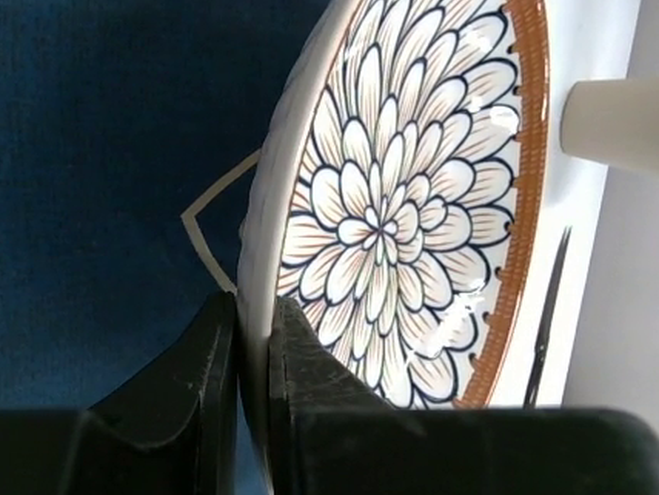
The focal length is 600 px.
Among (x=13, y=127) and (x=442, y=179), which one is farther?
(x=442, y=179)

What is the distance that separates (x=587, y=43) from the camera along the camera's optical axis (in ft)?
1.620

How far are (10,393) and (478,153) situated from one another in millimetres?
199

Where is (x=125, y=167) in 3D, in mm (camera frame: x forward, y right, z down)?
(182, -63, -25)

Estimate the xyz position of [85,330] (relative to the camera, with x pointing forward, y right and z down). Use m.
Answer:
(0.184, -0.077, 0.026)

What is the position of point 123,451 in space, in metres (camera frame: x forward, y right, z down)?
(0.041, -0.015, 0.014)

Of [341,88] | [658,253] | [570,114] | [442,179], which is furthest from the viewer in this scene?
[658,253]

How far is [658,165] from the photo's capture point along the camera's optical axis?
0.457 meters

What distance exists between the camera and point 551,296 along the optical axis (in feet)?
1.906

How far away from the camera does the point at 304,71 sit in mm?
120

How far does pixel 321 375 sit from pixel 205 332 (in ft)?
0.097

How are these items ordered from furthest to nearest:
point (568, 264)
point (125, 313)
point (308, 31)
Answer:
1. point (568, 264)
2. point (308, 31)
3. point (125, 313)

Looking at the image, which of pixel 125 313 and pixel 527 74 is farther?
pixel 527 74

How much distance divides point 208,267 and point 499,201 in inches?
5.28

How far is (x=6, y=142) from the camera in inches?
5.99

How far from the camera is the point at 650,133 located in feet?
1.465

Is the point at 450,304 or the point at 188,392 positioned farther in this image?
the point at 450,304

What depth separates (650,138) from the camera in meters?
0.447

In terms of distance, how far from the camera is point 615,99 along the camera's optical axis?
46.5 centimetres

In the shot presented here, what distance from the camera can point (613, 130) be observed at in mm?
466

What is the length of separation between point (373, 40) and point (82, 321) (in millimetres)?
123

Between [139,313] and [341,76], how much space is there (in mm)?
102

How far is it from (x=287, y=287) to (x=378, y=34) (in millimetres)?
80
